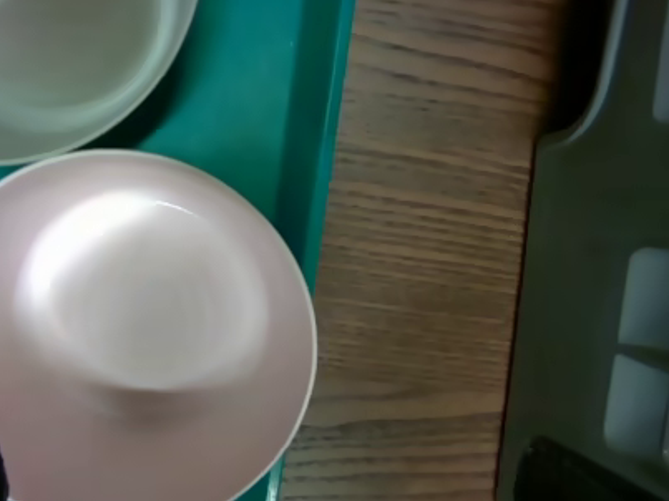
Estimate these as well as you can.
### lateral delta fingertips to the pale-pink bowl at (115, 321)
Left: 5.5cm

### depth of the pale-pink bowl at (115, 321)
20.5cm

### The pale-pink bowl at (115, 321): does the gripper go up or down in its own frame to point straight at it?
Down

